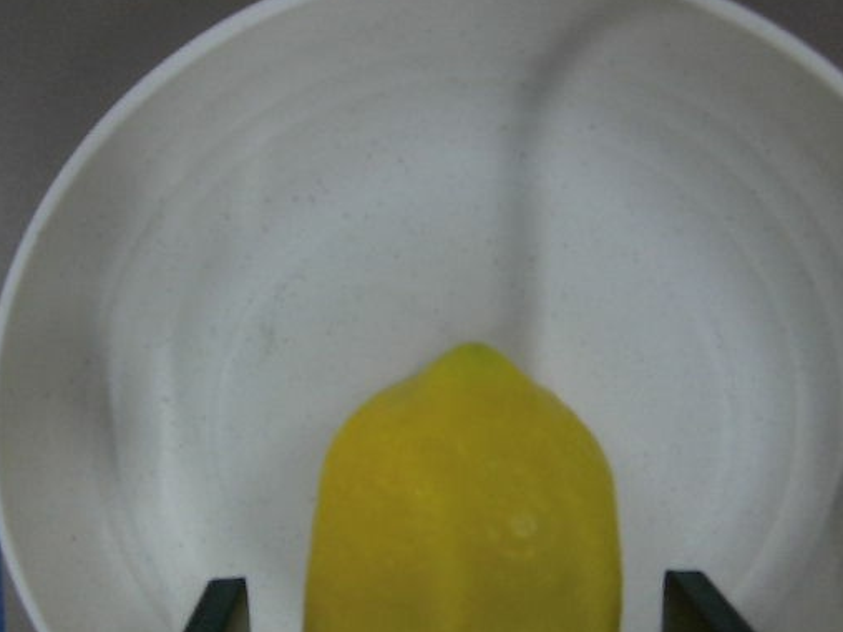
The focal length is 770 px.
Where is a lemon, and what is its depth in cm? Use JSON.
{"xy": [462, 539], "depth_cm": 11.9}
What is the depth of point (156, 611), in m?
0.179
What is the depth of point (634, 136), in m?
0.151
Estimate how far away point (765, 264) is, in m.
0.157
